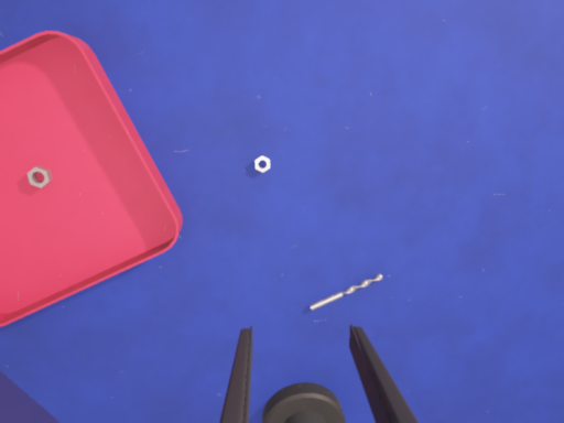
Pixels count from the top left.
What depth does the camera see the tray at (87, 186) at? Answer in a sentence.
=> The tray at (87, 186) sits about 38.3 cm away.
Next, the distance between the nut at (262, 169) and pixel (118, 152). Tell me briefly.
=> ~12.8 cm
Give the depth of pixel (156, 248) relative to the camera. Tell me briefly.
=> Approximately 39.8 cm.
